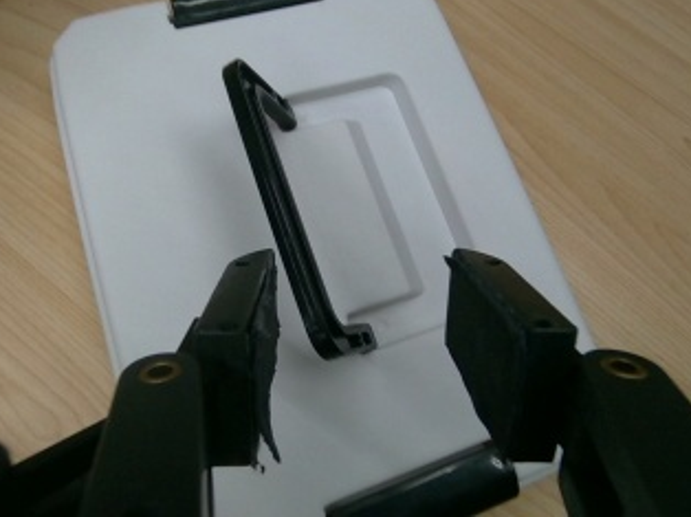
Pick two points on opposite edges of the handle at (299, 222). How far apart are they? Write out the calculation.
Real size ≈ 10.3 cm
Endpoints: (240, 60), (347, 353)
Apparent size = √((347 − 240)² + (353 − 60)²) = 312 px
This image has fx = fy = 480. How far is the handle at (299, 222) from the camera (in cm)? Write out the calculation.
Depth = focal length × real size ÷ apparent size = 480 × 10.3 ÷ 312 = 15.8 cm
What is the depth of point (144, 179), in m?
0.184
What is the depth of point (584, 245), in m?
0.226
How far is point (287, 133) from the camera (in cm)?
19.7
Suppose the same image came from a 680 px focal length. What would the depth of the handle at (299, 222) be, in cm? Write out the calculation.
Depth = focal length × real size ÷ apparent size = 680 × 10.3 ÷ 312 = 22.4 cm
